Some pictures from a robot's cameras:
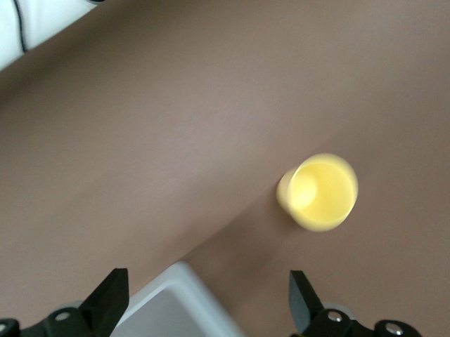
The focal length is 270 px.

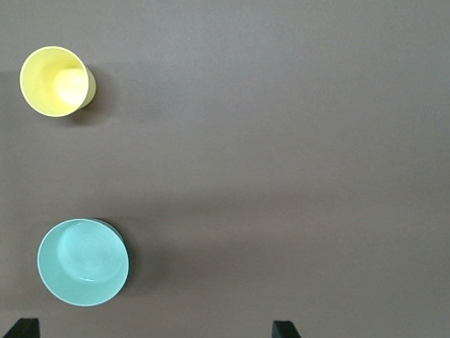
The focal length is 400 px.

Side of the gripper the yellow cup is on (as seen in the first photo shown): right
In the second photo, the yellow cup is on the left.
